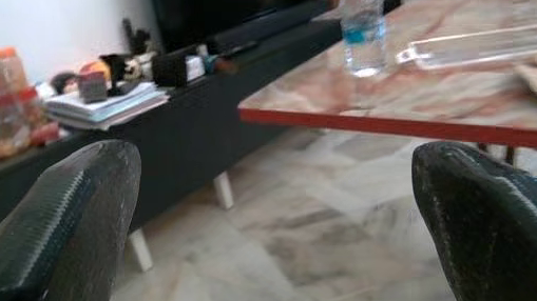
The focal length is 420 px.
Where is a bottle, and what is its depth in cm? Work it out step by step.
Position in the image: (361, 4)
Edge pixels: (341, 23), (383, 18)
Apparent size = sqrt((383 - 341)^2 + (23 - 18)^2) = 42 px
Real size ≈ 4.9 cm
Distance = focal length * real size / apparent size = 420 * 4.9 / 42 = 49.0 cm
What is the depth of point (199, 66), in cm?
124.7
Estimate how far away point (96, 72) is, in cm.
105.6
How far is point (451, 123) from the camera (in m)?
0.36
